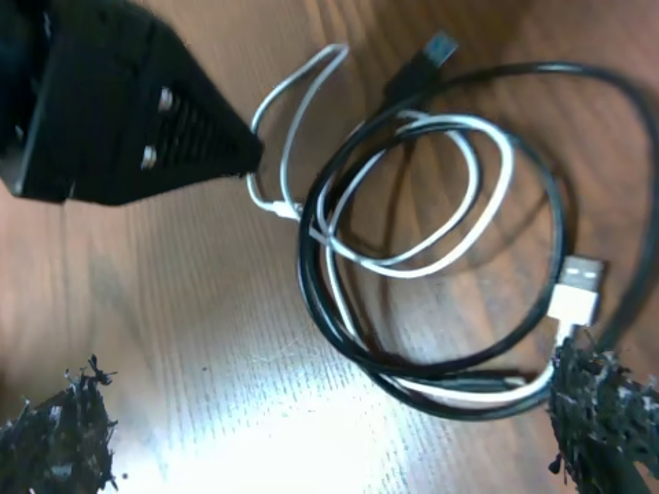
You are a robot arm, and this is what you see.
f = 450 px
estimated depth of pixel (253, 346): 246 mm.
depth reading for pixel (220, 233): 271 mm.
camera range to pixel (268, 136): 268 mm.
